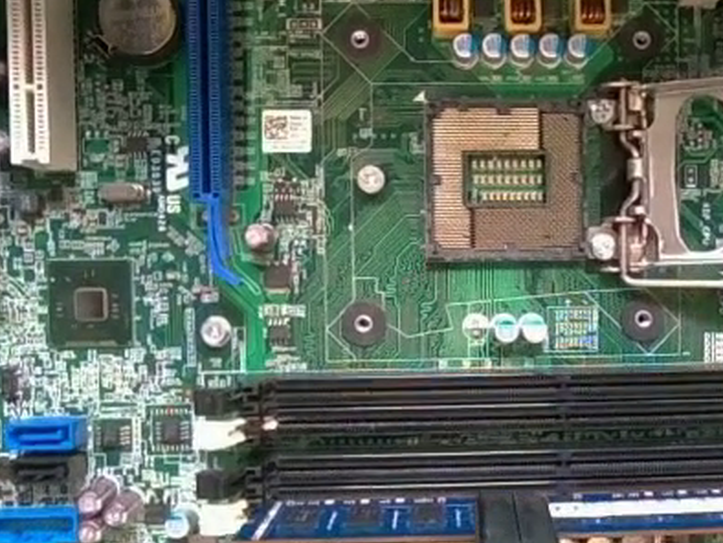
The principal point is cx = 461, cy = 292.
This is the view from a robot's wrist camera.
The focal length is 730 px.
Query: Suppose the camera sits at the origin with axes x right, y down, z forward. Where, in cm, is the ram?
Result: (-2.7, 5.6, 17.9)
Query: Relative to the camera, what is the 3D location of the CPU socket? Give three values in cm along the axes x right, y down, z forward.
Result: (1.2, -3.0, 19.4)
